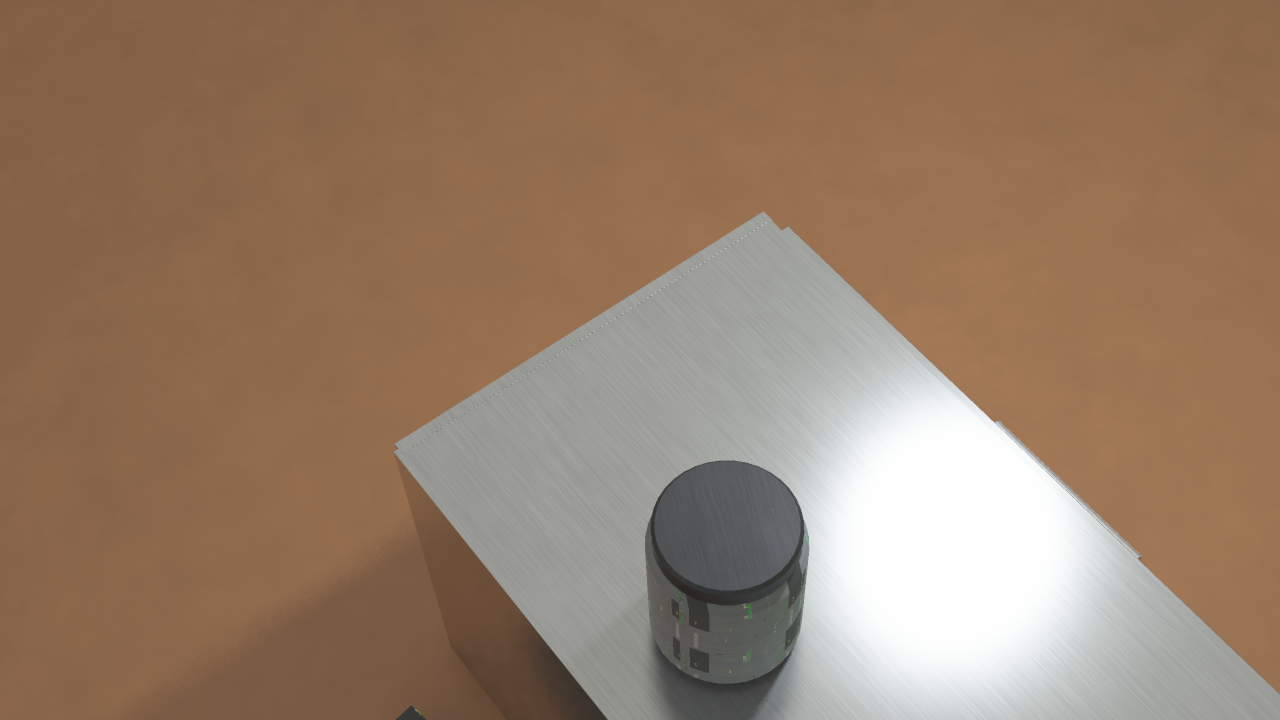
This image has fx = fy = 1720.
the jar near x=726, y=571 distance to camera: 880 millimeters.
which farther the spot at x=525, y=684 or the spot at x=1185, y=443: The spot at x=1185, y=443.
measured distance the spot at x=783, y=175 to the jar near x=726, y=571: 714 millimeters.
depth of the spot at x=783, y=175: 1535 millimeters.
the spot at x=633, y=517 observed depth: 1025 millimeters.
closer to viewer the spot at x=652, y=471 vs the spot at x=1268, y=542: The spot at x=652, y=471.
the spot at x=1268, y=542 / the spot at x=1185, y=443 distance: 101 millimeters.
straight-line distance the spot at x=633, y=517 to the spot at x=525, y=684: 160 millimeters.
